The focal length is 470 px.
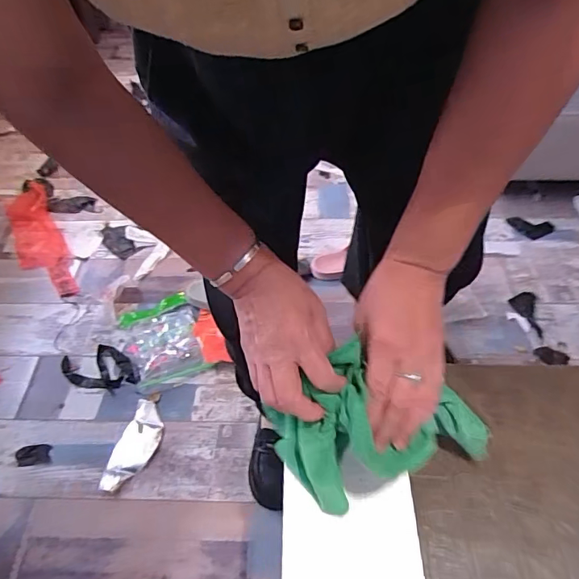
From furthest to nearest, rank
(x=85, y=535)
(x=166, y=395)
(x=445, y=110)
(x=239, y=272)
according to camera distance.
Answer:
(x=166, y=395), (x=85, y=535), (x=239, y=272), (x=445, y=110)

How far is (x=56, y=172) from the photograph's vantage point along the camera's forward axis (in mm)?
1531

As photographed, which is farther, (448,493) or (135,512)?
(135,512)

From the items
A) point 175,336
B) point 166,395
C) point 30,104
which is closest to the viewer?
point 30,104

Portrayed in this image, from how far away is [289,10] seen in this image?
0.247 meters

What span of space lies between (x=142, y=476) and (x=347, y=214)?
925 millimetres

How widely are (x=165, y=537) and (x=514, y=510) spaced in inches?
26.36

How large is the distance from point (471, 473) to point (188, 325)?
32.77 inches

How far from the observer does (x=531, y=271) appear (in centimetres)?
128.0

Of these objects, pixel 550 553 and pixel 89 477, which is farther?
pixel 89 477

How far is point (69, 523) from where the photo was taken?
0.837 m

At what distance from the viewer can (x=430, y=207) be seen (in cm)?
37.9

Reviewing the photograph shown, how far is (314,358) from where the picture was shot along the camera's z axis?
0.392 metres

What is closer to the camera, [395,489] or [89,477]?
[395,489]

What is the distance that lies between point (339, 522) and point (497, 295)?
0.960m

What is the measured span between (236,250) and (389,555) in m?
0.296

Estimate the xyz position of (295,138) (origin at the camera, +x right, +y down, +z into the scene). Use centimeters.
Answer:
(0.5, -14.8, 47.4)

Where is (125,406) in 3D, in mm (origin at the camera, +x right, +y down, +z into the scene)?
(-361, 258, 1004)

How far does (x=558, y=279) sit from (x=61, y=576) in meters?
1.312

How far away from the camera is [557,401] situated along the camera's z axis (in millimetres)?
498

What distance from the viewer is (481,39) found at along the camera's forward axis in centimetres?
32.7

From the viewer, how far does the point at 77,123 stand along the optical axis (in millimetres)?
334

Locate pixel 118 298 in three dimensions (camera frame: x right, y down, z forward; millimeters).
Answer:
(-440, 27, 1192)
